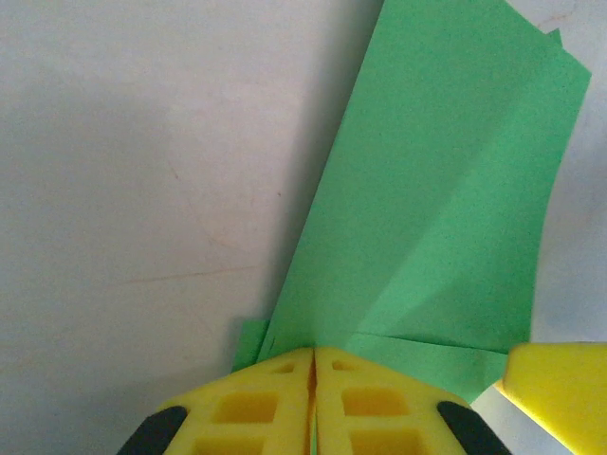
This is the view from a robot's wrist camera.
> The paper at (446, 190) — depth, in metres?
The depth is 0.107 metres.
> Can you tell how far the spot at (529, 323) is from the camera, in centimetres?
14.2 centimetres.
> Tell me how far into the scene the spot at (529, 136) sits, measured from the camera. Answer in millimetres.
Roughly 121 millimetres from the viewpoint.
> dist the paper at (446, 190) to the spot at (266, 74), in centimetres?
Looks like 6.1 centimetres.
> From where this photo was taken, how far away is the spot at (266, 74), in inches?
It's roughly 3.0 inches from the lens.
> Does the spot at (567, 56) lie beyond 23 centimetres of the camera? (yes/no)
No
